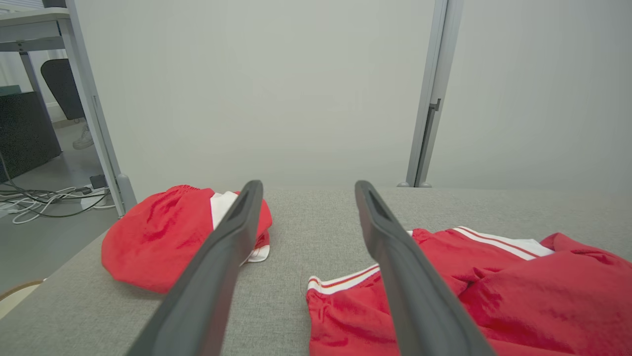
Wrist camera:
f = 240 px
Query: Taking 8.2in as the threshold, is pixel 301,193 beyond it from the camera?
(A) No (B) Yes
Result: B
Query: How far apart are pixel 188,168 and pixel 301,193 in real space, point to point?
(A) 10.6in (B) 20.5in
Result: B
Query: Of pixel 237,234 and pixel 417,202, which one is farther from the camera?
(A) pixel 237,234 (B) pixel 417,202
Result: B
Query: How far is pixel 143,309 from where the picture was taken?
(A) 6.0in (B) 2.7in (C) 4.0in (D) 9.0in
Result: D
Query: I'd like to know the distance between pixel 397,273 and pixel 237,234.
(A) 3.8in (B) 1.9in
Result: B
